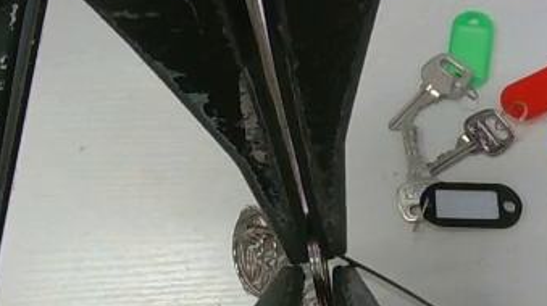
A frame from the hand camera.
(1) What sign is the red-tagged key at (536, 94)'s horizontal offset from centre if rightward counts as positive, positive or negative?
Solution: positive
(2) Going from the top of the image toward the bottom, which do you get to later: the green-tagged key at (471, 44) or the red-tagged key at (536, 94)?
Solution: the red-tagged key
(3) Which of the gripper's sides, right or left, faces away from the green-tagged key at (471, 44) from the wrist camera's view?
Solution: left
